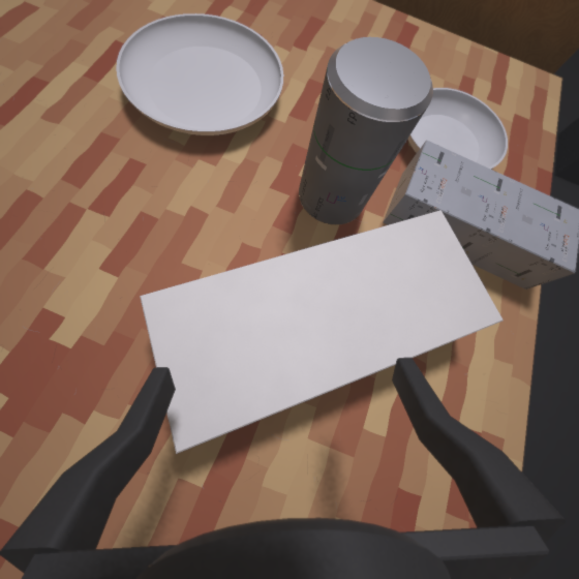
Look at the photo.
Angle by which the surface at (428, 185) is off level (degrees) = 0
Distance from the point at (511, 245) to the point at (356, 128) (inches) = 6.7
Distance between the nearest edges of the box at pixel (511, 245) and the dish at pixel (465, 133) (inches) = 0.4
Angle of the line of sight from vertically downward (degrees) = 19
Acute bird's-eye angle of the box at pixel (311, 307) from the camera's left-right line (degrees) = 20
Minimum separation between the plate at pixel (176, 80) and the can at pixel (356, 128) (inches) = 2.7
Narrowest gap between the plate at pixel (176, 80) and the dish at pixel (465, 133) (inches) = 5.2
